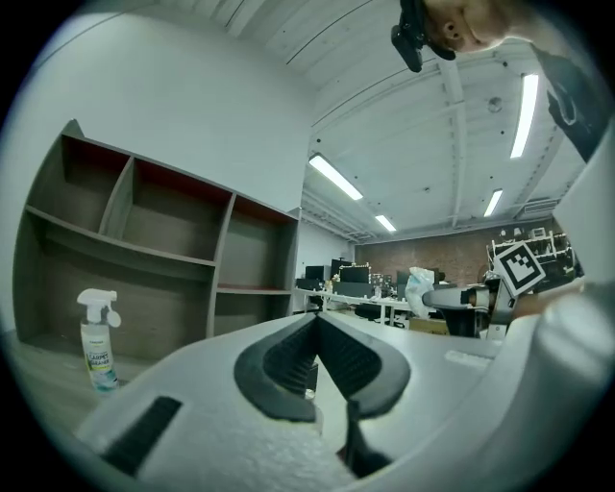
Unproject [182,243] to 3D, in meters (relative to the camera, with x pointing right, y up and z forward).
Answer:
(-0.399, 0.004, 0.367)

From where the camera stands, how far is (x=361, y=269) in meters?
2.39

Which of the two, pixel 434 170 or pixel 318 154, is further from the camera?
pixel 434 170

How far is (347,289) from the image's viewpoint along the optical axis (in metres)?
2.40

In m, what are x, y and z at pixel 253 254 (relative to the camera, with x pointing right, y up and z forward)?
(-0.220, -0.036, 0.542)

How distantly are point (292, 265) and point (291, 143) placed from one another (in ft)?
2.35

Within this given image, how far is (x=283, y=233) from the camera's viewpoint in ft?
1.97

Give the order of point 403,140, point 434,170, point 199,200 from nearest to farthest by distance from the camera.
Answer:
1. point 199,200
2. point 403,140
3. point 434,170

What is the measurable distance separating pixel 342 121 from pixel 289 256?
6.201 feet

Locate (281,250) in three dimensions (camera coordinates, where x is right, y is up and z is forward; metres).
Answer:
(-0.119, -0.023, 0.593)

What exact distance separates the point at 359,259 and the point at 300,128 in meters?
4.91

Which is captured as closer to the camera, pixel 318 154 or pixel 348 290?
pixel 318 154

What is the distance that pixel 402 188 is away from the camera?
2.55m

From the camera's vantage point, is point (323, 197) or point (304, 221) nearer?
point (323, 197)

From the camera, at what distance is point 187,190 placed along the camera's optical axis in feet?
1.18

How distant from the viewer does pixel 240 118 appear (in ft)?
1.73

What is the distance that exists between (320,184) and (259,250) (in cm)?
252.7

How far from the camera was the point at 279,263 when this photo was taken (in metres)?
0.58

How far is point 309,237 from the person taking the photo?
416.7 cm

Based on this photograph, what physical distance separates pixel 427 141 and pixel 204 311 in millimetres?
2784

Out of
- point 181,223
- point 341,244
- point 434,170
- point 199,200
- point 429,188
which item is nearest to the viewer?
point 181,223

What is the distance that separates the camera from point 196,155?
0.40 meters

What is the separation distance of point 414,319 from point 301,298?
2.67 m
